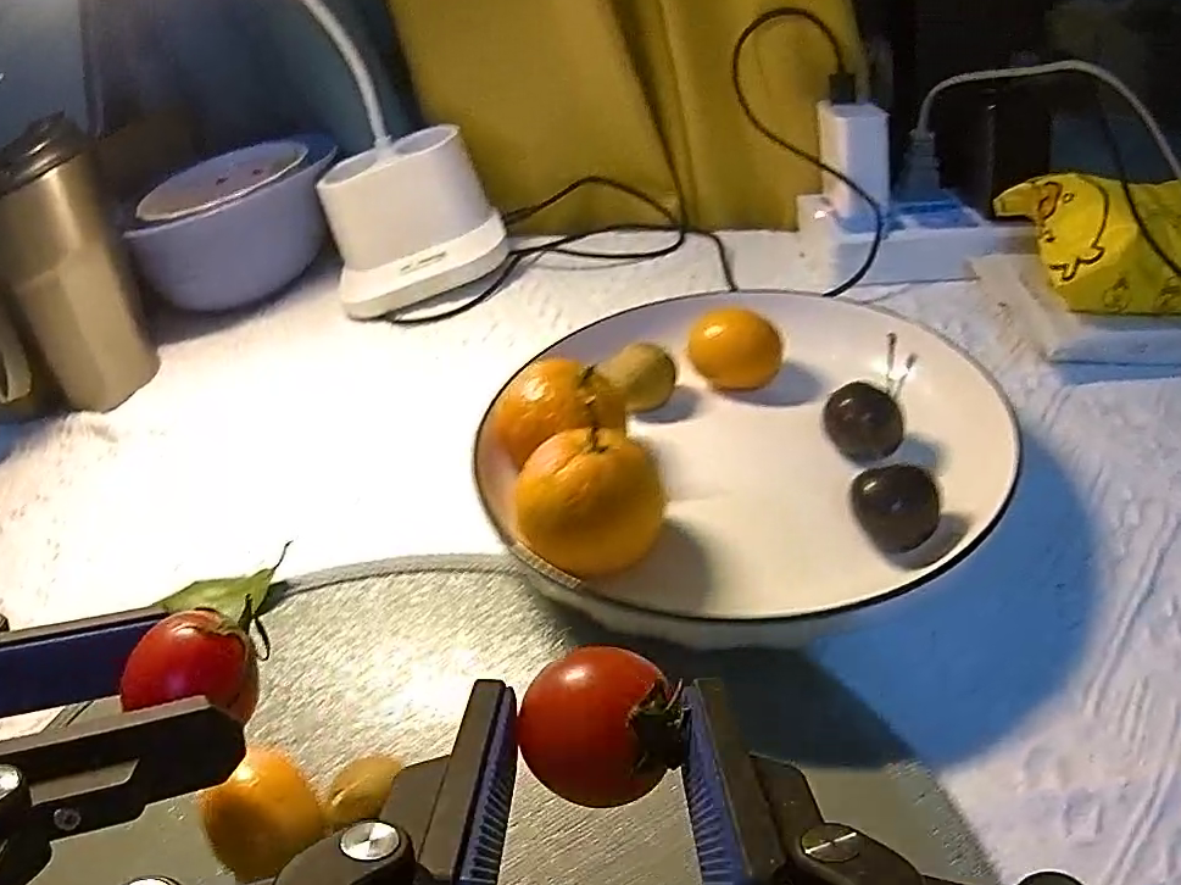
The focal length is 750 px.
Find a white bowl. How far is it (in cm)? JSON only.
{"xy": [229, 232], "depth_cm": 38.0}
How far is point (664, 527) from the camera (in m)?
0.238
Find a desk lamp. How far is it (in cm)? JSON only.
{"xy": [399, 198], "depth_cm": 40.0}
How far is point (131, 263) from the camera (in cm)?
36.7
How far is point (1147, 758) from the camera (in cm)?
15.2
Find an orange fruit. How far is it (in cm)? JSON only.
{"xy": [589, 484], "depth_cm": 20.3}
